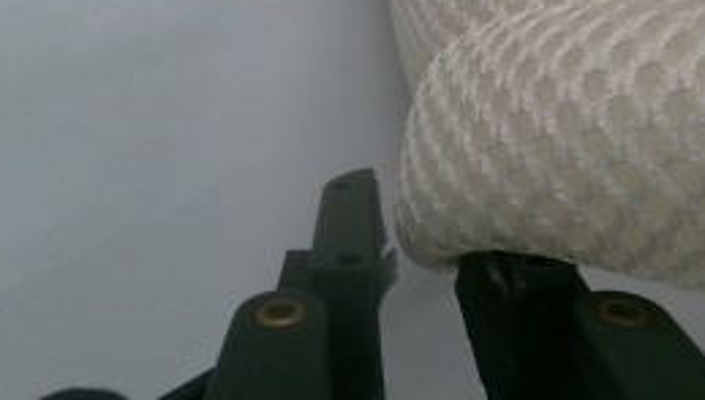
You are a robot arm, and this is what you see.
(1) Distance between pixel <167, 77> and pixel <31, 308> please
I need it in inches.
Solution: 2.6 inches
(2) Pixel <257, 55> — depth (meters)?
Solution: 0.165 meters or so.
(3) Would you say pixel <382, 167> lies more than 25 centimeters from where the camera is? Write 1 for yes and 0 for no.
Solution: 0
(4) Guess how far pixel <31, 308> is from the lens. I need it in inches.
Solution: About 4.8 inches.
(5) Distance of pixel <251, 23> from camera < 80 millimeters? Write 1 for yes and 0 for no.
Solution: 0
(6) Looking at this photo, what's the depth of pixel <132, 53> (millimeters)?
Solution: About 155 millimeters.
